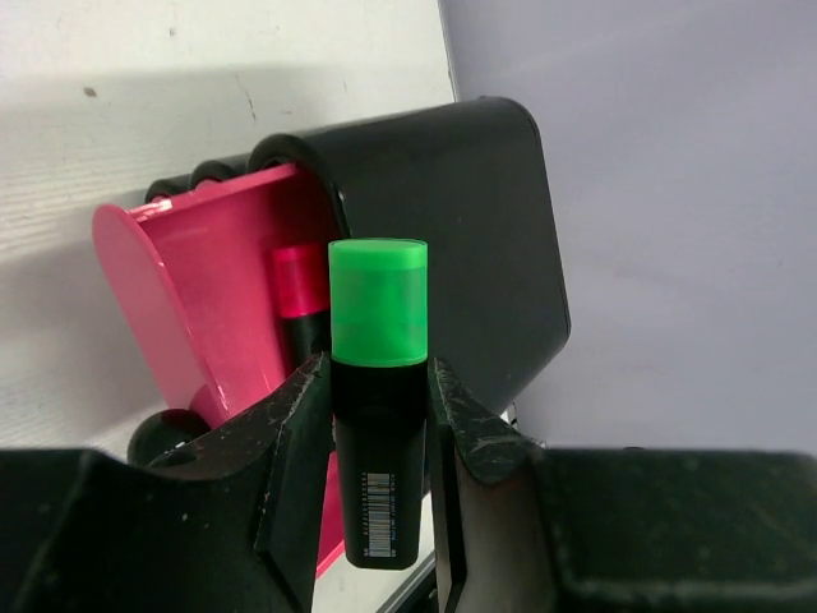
Is the pink cap at (x=299, y=264) on the gripper's line, within 0.03 m? Reply YES or NO.
NO.
Is the green-capped highlighter at (x=378, y=275) on the gripper's line, within 0.022 m? Reply YES or NO.
NO.
Estimate depth: the pink cap at (x=299, y=264). A rough figure will do.
0.23 m.
